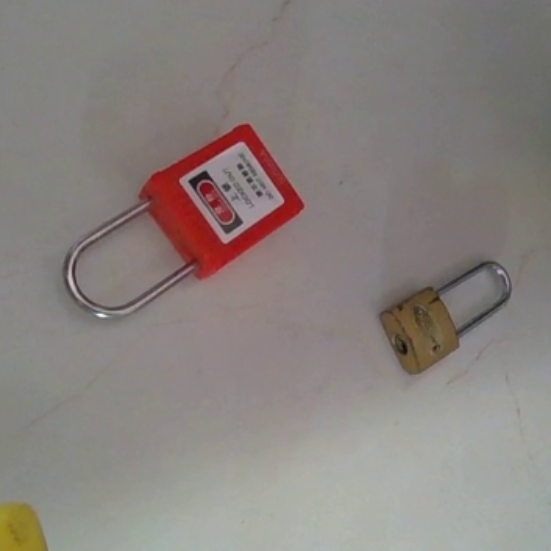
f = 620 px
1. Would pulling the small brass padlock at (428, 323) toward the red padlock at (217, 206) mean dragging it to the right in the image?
no
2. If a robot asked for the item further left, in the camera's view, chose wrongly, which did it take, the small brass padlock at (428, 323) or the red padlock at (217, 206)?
the small brass padlock
